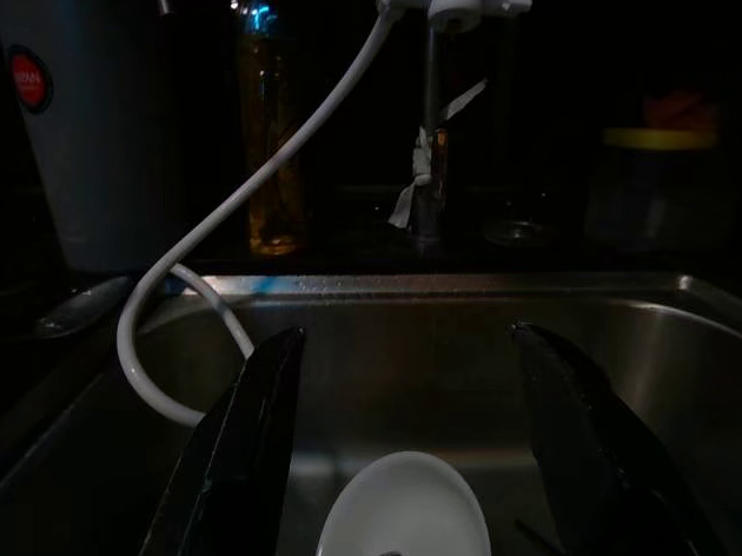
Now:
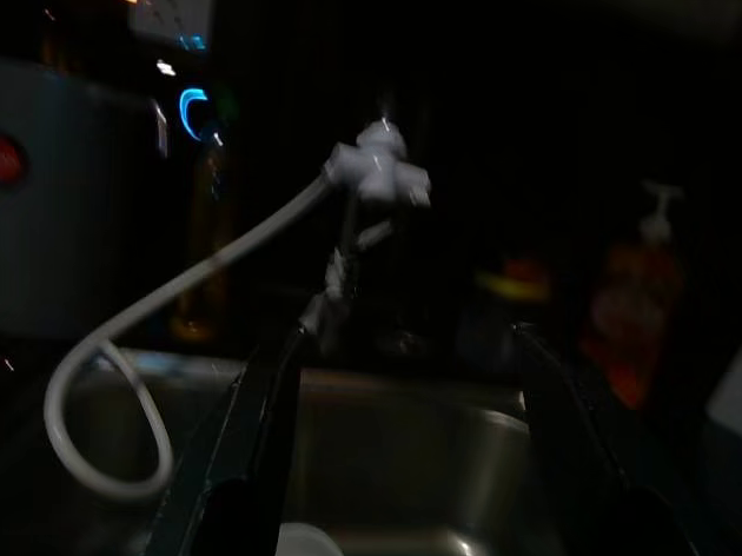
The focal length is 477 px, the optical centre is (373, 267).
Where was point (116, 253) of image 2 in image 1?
[171, 170]
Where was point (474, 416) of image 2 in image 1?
[619, 309]
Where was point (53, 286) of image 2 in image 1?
[114, 215]
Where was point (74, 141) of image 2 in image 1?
[89, 38]
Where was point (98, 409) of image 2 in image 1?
[186, 339]
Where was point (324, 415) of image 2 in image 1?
[431, 323]
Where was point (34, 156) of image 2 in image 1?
[53, 65]
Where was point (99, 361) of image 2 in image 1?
[178, 287]
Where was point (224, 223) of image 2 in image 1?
[282, 115]
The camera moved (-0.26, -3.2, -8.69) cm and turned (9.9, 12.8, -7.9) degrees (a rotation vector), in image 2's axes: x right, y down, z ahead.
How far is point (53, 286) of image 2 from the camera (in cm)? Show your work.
Match in image 1: (114, 215)
Lens distortion: small
Corrected for the turn = (114, 215) rotated by (-9.9, -12.8, 7.9) degrees = (-36, 247)
Parallax in x = -36 - 53 = -89 px
Pixels from centre = -36 - 373 = -409 px
Depth = (focal length · move right - pixels from centre · move ahead) / parallax = (477 · (-0.26) - (-409) · (-8.69)) / (-89) = (-124.02 - 3554.21) / (-89) = -3678.23 / (-89) = 41.3 cm
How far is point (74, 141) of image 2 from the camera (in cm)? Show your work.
Match in image 1: (89, 38)
Lens distortion: small
Corrected for the turn = (89, 38) rotated by (-9.9, -12.8, 7.9) degrees = (-14, 58)
Parallax in x = -14 - 74 = -88 px
Pixels from centre = -14 - 373 = -387 px
Depth = (focal length · move right - pixels from centre · move ahead) / parallax = (477 · (-0.26) - (-387) · (-8.69)) / (-88) = (-124.02 - 3363.03) / (-88) = -3487.05 / (-88) = 39.6 cm
